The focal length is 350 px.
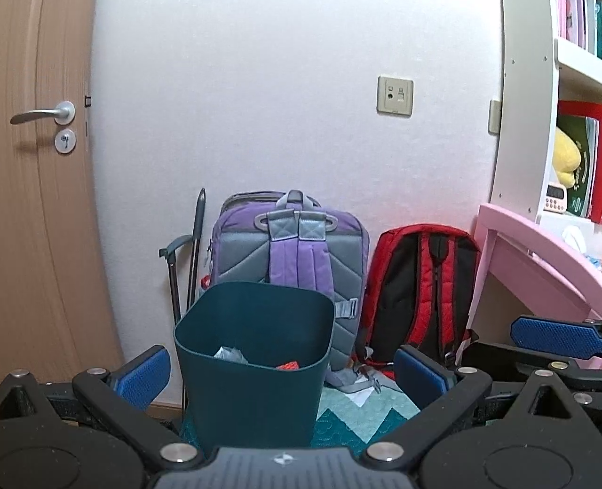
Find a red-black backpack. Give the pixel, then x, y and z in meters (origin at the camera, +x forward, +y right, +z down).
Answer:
(422,289), at (0.794, 0.289, 0.103)

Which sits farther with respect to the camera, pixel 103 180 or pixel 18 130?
pixel 103 180

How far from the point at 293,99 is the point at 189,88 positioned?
0.238 metres

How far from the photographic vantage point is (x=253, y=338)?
65.8 cm

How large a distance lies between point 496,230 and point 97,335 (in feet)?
3.413

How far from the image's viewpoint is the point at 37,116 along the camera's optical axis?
54.2 centimetres

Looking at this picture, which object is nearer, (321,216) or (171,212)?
(321,216)

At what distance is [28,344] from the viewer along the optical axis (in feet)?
2.451

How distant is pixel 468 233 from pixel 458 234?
3.0 cm

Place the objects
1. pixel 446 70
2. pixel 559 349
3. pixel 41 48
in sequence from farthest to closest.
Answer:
pixel 446 70, pixel 41 48, pixel 559 349

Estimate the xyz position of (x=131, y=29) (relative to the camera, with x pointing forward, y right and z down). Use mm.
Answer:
(652, -391, -521)

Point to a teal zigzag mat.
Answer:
(361,416)

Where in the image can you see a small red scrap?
(288,365)

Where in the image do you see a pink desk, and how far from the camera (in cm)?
[554, 256], 52.1 cm

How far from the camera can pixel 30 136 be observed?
1.944 ft

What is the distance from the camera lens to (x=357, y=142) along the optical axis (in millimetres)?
782

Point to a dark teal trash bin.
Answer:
(254,365)

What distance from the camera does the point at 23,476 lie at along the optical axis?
36mm

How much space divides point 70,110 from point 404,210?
0.812 metres

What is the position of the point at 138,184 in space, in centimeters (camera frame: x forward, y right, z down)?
(78.9, -39.6, -15.3)

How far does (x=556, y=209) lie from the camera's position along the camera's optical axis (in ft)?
2.049

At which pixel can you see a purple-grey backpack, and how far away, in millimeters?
(290, 252), 655 millimeters

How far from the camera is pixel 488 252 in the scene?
2.599 feet
